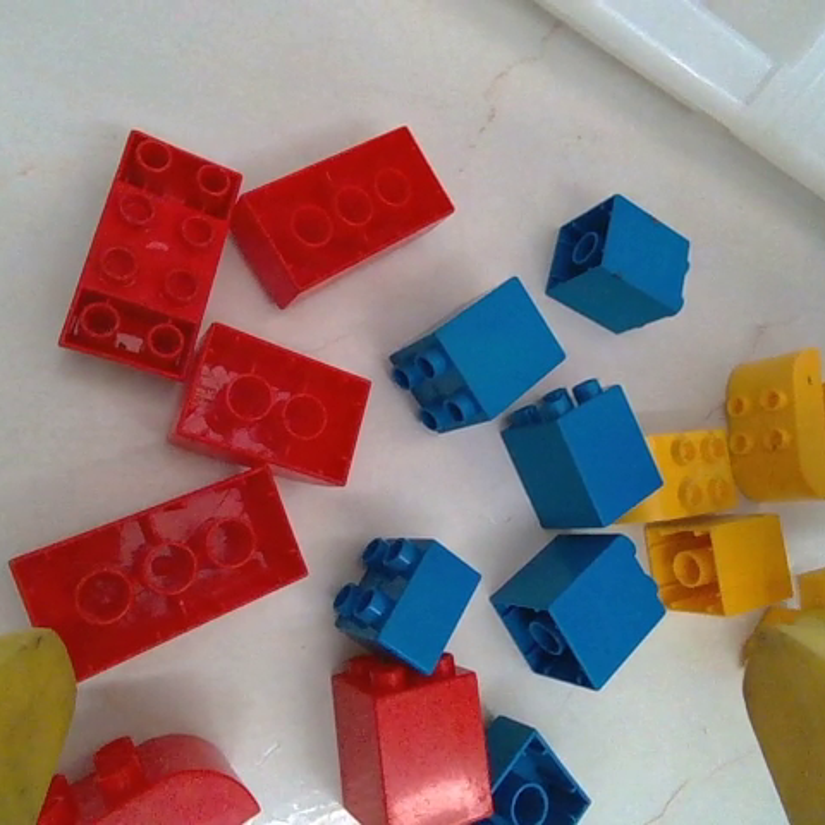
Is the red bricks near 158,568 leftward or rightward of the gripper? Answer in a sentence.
Relative to the end effector, the red bricks near 158,568 falls on the left.

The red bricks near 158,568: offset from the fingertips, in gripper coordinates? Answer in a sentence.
In the end effector's frame, the offset from the fingertips to the red bricks near 158,568 is 0.060m left, 0.033m down and 0.061m forward.

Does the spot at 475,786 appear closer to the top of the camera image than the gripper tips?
No.

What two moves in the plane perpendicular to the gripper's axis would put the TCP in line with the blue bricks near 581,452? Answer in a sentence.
In the tool frame, pointing the fingers straight at the blue bricks near 581,452 calls for a shift of 0.057m right and 0.033m down.

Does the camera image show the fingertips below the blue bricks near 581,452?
Yes.

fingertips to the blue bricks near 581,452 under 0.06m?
No

